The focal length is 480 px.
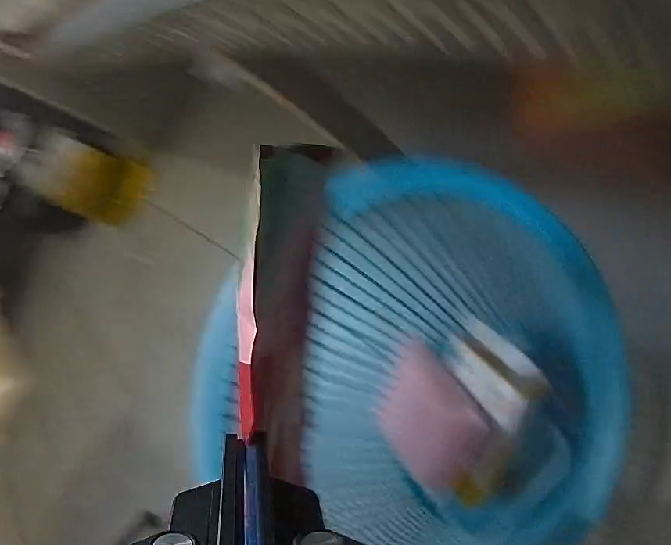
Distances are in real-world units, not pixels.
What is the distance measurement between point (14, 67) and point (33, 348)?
72.6cm

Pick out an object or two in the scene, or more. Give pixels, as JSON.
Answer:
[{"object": "blue basket", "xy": [582, 287]}, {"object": "red snack wrapper", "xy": [281, 287]}]

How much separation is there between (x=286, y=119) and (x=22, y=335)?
100.7 cm

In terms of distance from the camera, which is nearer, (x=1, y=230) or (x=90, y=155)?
(x=90, y=155)

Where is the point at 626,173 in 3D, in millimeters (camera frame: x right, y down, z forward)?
(249, -90, 352)

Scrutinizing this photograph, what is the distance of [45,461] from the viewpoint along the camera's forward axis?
848mm

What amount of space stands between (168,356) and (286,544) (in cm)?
65.3

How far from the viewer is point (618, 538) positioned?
27.8 cm

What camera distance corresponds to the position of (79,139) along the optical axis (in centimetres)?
87.0

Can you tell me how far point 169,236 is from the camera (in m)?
0.780

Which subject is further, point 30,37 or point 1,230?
point 1,230

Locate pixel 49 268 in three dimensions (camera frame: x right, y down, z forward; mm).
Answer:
(-760, -29, 1137)

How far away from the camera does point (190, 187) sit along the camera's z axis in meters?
0.786

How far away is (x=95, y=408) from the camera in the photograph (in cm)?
77.4

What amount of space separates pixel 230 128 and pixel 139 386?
44.6 cm

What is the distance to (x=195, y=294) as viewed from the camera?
68.5 cm

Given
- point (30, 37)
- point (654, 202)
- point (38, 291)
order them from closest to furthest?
point (654, 202) → point (30, 37) → point (38, 291)

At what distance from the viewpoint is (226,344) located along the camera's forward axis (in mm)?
339
